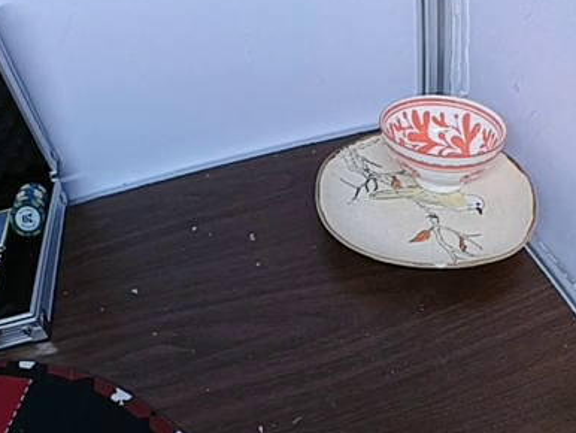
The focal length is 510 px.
Give me the range from the camera to the spot at pixel x=270, y=371.
Close to 336 mm.

depth of the spot at pixel x=199, y=285
Looks like 407 mm.

which one is more distant the spot at pixel x=49, y=426 or the spot at pixel x=215, y=153
I think the spot at pixel x=215, y=153.

So how far is the spot at pixel x=49, y=426 from the spot at pixel x=267, y=172?
Around 326 mm.

At what distance from the camera does the spot at pixel x=76, y=335 appear?
Roughly 376 mm.

